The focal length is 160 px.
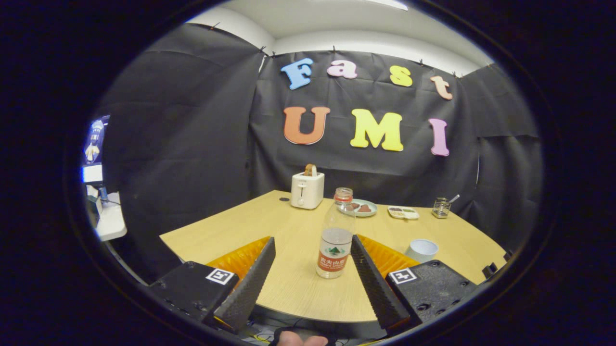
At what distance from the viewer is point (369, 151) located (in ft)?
2.883

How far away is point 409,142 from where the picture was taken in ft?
2.727

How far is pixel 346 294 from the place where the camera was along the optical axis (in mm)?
222

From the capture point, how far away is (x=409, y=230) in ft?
1.562

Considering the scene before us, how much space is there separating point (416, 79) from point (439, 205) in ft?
3.583

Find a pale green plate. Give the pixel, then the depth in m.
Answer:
[361,210], 0.643 m

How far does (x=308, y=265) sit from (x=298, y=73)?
1.309 meters

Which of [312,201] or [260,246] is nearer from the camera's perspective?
[260,246]

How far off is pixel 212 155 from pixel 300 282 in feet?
2.803

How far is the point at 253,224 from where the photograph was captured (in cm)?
48.8

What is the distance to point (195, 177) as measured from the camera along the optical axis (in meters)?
0.698

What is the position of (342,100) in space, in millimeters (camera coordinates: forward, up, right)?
(894, 591, 196)

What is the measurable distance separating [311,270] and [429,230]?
494 millimetres

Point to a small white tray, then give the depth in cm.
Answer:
[403, 212], 63.5 cm

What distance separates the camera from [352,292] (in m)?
0.226

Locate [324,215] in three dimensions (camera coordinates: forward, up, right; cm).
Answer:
(60.3, -16.3, 4.6)

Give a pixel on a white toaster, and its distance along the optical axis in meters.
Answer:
(307,190), 0.656 meters

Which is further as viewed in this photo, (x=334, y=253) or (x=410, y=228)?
(x=410, y=228)

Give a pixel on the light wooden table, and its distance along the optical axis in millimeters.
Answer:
(298, 288), 239 millimeters

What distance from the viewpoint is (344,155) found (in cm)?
89.6

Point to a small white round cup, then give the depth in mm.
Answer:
(422, 250), 229 mm

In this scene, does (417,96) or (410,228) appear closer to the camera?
(410,228)
